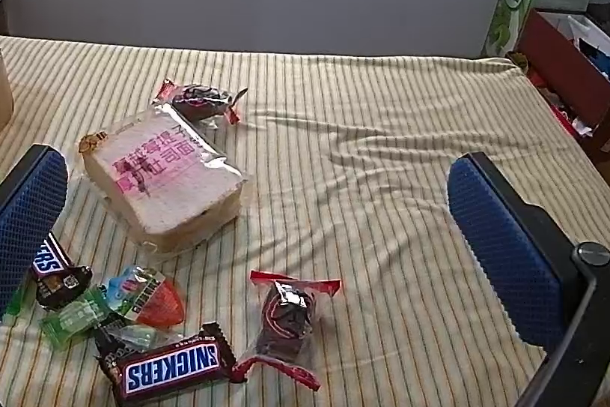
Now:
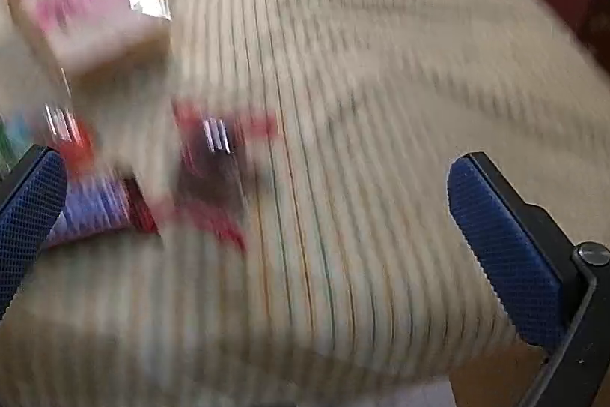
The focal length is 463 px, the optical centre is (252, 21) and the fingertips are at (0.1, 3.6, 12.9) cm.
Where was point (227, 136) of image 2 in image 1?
[297, 295]
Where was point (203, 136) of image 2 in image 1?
[276, 295]
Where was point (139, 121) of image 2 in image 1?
[219, 277]
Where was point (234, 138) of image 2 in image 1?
[304, 297]
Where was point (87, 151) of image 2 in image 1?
[179, 312]
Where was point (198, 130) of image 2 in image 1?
[272, 290]
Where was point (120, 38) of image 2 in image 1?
[196, 199]
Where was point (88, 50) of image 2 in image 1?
[169, 212]
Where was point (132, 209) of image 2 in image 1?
[224, 362]
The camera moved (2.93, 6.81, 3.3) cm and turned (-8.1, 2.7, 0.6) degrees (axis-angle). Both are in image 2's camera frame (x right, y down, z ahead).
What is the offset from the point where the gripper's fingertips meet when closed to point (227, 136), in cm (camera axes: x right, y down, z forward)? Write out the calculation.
Match in image 1: (297, 295)
Lens distortion: too large to triangulate
Estimated depth ≈ 21.0 cm
Right of the camera = (x - centre x) × depth / focal length = (227 - 252) × 21.0 / 463 = -1.1 cm
Down from the camera = (y - centre y) × depth / focal length = (136 - 21) × 21.0 / 463 = 5.2 cm
From the fingertips = (right, down, depth) - fingertips = (-1.1, 5.2, 21.0) - (0.1, 3.6, 12.9) = (-1.2, 1.6, 8.1) cm
Would closing now pinch that exact spot? no
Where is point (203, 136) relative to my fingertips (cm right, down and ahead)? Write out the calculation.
Match in image 1: (276, 295)
Lens distortion: too large to triangulate
Estimated depth ≈ 20.7 cm
Right of the camera ≈ -2.3 cm
Down from the camera ≈ 5.3 cm
From the fingertips = (right, down, depth) - fingertips = (-2.3, 5.3, 20.7) - (0.1, 3.6, 12.9) = (-2.4, 1.7, 7.8) cm
Would closing now pinch that exact spot? no
